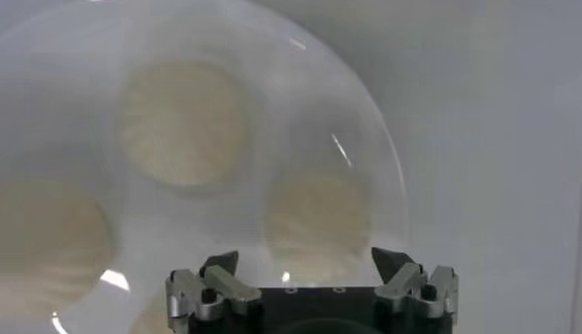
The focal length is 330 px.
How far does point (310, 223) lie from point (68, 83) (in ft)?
0.60

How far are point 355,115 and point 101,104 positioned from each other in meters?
0.17

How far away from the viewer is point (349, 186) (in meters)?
0.25

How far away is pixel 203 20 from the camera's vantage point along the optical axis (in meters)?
0.21

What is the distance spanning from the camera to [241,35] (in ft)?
0.72

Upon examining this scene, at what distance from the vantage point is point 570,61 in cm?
31.7

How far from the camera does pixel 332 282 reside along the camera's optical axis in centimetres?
25.4

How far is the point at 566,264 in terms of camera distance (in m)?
0.33

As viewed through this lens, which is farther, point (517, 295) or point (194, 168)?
point (517, 295)

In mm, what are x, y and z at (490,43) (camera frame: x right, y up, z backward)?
(176, 109, -296)

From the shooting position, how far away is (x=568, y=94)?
318mm

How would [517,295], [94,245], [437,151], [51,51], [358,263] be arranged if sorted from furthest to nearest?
[517,295]
[437,151]
[358,263]
[94,245]
[51,51]

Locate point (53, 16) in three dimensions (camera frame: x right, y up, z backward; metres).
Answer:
(-0.135, 0.085, -0.191)

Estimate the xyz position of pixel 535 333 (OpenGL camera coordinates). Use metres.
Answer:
(0.242, -0.164, -0.319)

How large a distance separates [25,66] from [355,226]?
0.24 m

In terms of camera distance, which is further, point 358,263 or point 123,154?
point 358,263

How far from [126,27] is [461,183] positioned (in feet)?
0.93

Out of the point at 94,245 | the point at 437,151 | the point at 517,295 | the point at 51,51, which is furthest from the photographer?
the point at 517,295

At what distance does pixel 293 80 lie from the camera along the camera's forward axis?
0.765ft

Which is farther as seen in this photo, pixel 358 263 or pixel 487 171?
pixel 487 171

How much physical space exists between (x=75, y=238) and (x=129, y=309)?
59 millimetres

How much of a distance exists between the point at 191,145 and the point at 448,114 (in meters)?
0.21

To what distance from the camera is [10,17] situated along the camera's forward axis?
21.0 centimetres
